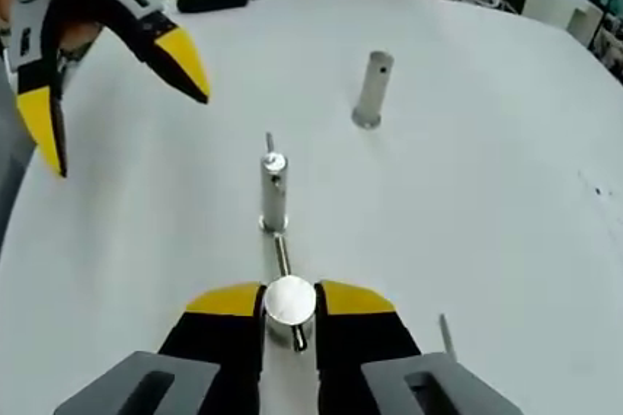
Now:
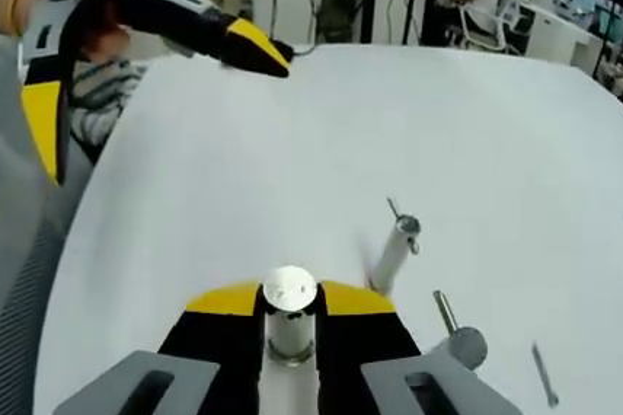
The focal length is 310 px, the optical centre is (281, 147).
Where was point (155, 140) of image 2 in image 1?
[103, 85]
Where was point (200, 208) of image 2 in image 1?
[128, 145]
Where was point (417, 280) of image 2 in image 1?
[315, 221]
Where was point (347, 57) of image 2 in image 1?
[304, 0]
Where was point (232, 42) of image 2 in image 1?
moved
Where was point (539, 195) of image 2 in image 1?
[484, 151]
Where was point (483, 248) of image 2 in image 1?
[400, 197]
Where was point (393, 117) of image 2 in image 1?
[334, 59]
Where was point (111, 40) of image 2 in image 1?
moved
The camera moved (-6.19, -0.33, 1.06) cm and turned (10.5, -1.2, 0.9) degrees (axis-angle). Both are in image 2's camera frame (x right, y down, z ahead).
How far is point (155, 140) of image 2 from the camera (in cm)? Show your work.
In image 1: (103, 85)
Lens distortion: too large to triangulate
Depth ≈ 29.9 cm
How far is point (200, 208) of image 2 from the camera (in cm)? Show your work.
In image 1: (128, 145)
Lens distortion: too large to triangulate
Depth ≈ 22.9 cm
